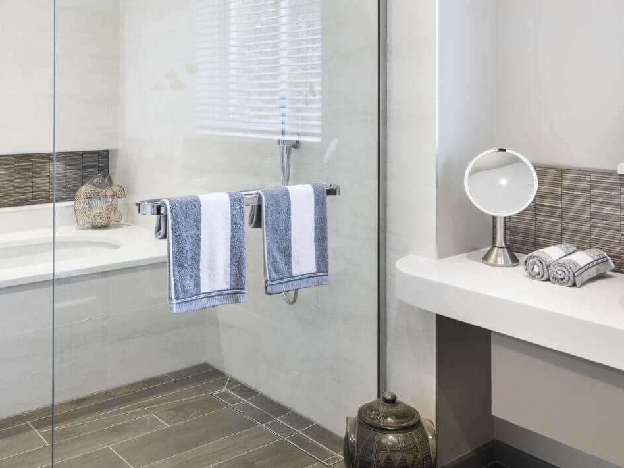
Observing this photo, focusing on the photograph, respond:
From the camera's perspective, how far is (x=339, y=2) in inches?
98.2

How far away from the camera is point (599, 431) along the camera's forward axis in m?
2.01

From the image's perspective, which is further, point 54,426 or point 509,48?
point 509,48

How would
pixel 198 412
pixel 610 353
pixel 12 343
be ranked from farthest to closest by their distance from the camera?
1. pixel 12 343
2. pixel 198 412
3. pixel 610 353

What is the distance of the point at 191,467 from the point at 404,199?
1.17m

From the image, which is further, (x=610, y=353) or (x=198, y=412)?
(x=198, y=412)

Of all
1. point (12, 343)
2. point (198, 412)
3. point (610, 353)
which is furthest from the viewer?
point (12, 343)

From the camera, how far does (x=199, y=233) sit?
218 centimetres

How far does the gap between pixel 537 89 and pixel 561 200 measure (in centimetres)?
41

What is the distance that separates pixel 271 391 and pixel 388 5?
4.74 feet

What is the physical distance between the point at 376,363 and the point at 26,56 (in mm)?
2625

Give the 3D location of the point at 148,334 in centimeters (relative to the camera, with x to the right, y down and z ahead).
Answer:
(-49, 30, 215)

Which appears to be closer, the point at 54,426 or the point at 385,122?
the point at 54,426

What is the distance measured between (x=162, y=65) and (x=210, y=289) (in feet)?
2.27

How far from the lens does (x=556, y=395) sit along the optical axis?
6.89ft

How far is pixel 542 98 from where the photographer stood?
260 centimetres

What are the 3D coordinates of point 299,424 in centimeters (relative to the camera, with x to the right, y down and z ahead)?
(-5, 67, 258)

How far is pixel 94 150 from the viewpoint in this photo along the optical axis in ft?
6.26

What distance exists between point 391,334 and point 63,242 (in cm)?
131

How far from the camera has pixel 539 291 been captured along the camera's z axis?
86.8 inches

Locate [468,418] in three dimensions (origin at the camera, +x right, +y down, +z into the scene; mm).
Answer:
(589, 694, 2740)

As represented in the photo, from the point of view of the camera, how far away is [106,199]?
76.5 inches

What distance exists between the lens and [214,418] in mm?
2342
